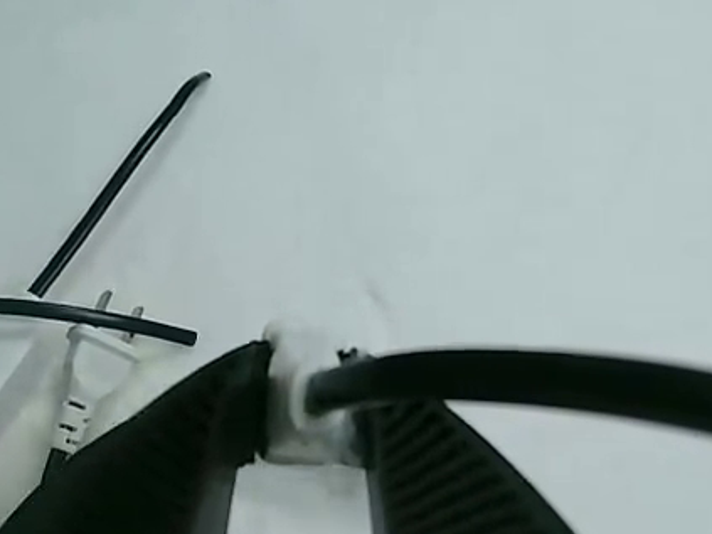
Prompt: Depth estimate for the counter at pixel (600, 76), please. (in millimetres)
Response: 318 mm

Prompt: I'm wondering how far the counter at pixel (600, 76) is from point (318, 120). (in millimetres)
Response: 117 mm

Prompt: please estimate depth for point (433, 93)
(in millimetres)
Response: 311 mm

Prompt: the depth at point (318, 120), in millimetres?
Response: 302 mm

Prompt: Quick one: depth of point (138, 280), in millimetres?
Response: 264 mm

